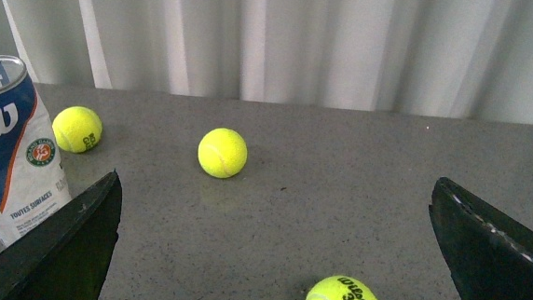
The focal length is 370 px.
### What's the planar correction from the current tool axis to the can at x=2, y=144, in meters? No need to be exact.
You'd move 0.20 meters to the left and 0.11 meters down.

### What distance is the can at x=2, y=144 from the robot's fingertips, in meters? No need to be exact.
It's 0.28 meters.

